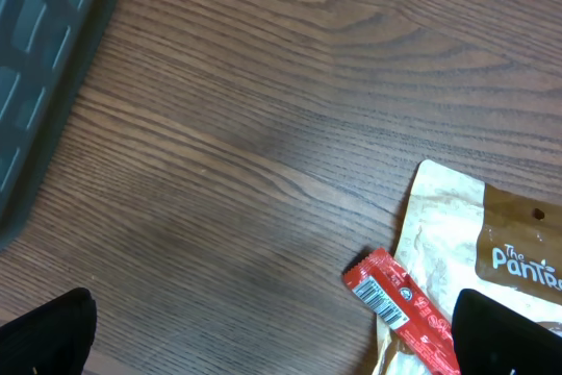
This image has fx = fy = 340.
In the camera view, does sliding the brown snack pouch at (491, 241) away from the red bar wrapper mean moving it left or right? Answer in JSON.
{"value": "right"}

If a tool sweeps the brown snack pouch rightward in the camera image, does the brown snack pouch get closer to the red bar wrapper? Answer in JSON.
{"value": "no"}

